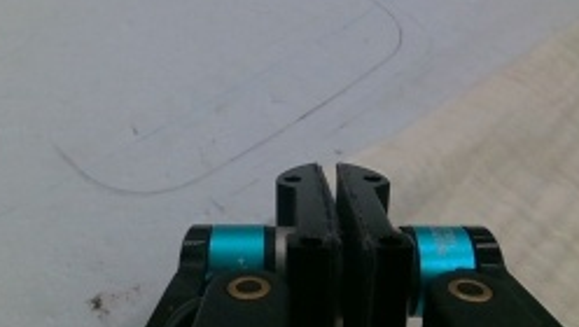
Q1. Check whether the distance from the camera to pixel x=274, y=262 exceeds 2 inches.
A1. yep

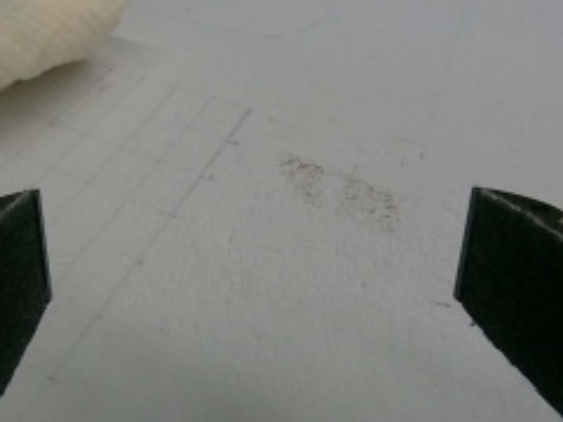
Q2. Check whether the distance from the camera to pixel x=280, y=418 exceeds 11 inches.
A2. nope

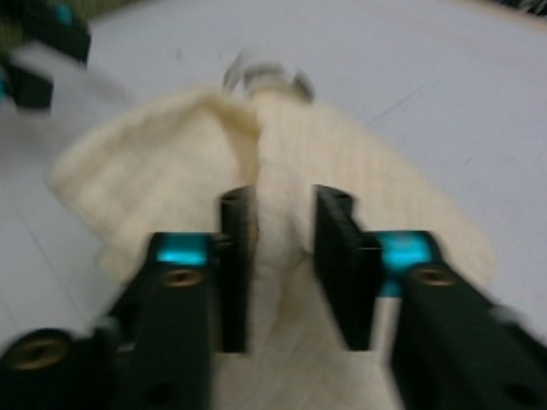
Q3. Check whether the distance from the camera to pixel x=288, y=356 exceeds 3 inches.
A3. yep

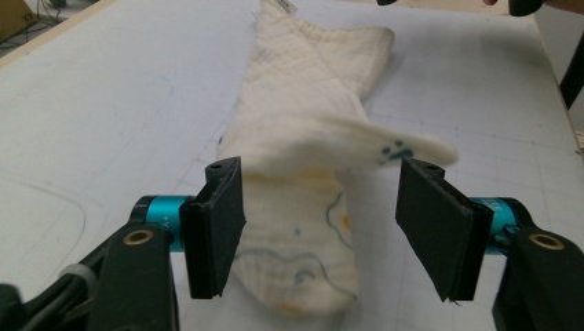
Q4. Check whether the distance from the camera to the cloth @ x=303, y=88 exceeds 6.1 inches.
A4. yep

